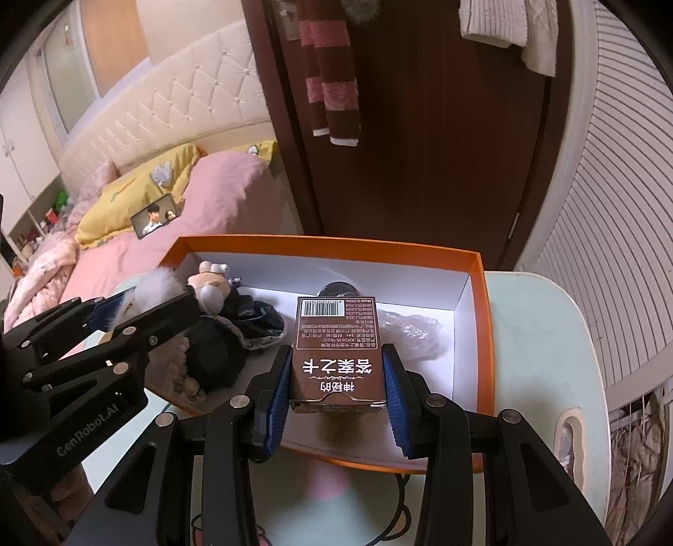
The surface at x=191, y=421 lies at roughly 6.9 cm from the camera.
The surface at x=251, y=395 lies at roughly 8.2 cm from the camera.
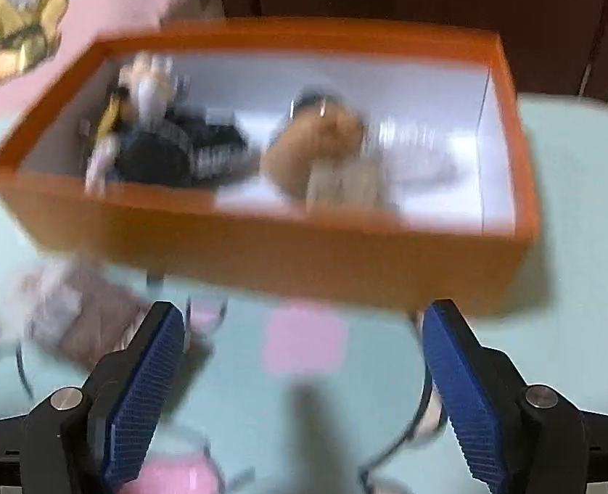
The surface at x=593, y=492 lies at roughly 13.4 cm from the camera.
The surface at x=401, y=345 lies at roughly 18.4 cm from the camera.
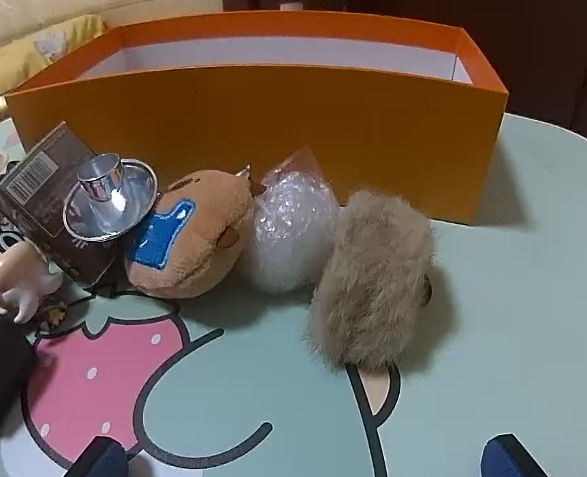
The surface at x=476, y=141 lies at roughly 15.3 cm from the camera.
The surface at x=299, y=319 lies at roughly 14.3 cm from the camera.
